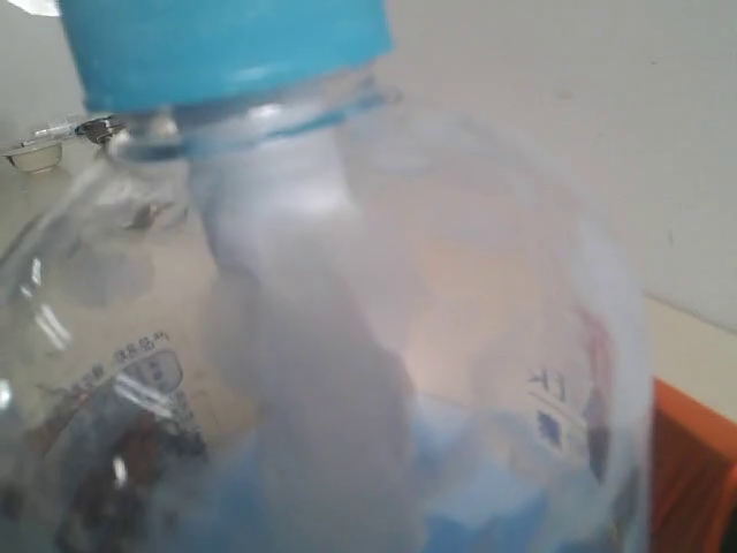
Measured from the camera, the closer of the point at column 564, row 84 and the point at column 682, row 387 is the point at column 682, row 387.
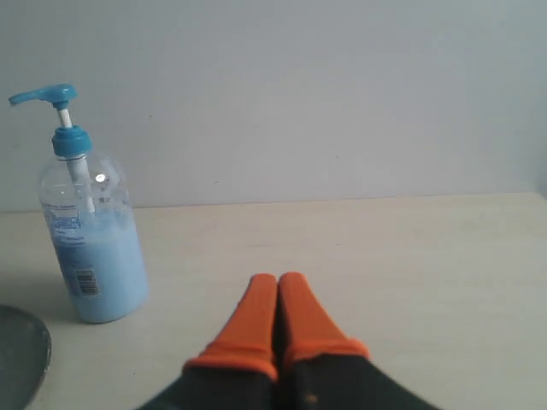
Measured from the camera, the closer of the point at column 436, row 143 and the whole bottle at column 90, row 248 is the whole bottle at column 90, row 248.
